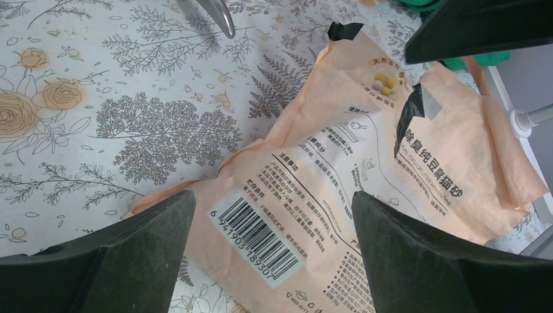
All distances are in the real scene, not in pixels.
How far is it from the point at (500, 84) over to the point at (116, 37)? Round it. approx. 64 centimeters
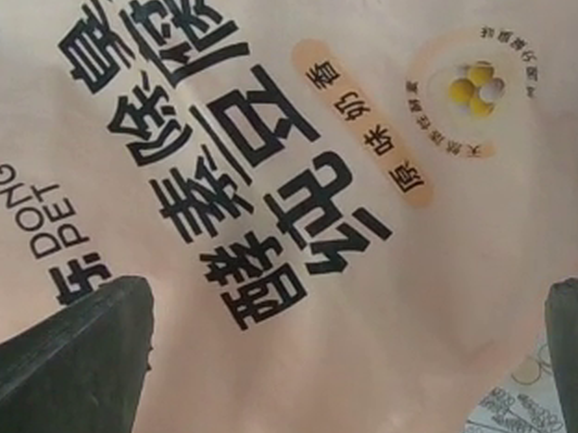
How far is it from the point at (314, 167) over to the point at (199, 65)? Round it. approx. 4 centimeters
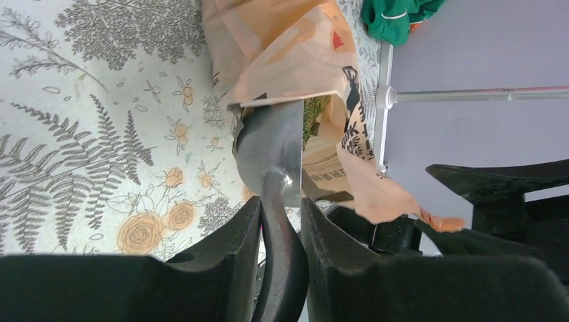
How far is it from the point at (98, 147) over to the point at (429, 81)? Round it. approx. 74 centimeters
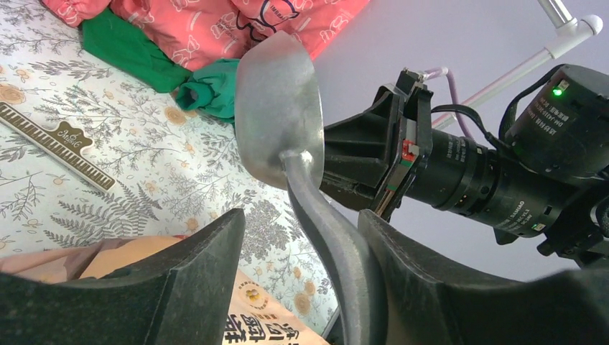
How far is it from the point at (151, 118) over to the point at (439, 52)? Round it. approx. 56 centimeters
